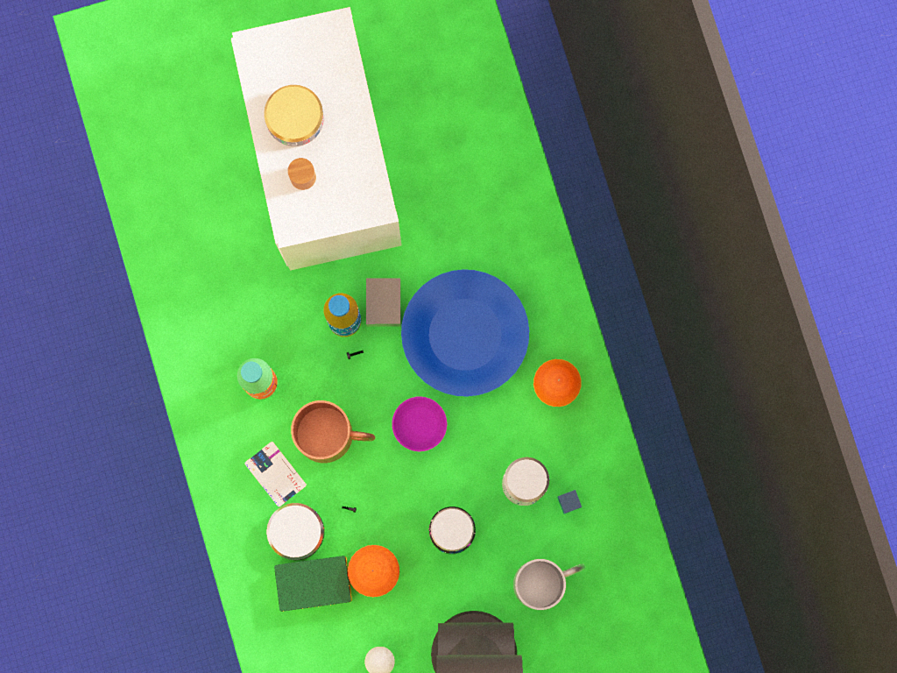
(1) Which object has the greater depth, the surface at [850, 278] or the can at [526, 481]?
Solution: That would be the surface at [850, 278].
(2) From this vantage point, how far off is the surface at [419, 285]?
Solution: That's 3.02 m.
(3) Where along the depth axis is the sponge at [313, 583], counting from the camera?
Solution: Roughly 2.92 m from the viewpoint.
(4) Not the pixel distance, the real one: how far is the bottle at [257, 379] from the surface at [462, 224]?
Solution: It comes to 0.42 m.
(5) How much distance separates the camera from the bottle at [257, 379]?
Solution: It's roughly 2.84 m from the lens.
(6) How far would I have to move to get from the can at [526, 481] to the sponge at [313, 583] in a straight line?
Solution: Somewhere around 0.36 m.
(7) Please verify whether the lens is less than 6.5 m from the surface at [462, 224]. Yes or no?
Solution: yes
